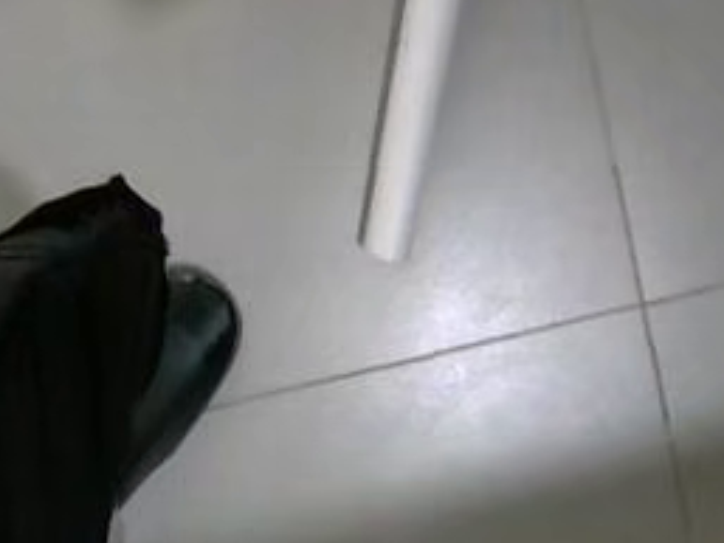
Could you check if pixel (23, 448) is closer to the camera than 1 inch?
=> no
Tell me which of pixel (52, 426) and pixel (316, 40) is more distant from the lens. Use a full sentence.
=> Of pixel (52, 426) and pixel (316, 40), the one with the larger depth is pixel (316, 40).
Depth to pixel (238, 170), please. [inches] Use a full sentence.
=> Looking through the camera, pixel (238, 170) is about 26.3 inches away.
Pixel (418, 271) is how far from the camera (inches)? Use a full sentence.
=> From where the picture was taken, pixel (418, 271) is about 27.1 inches away.
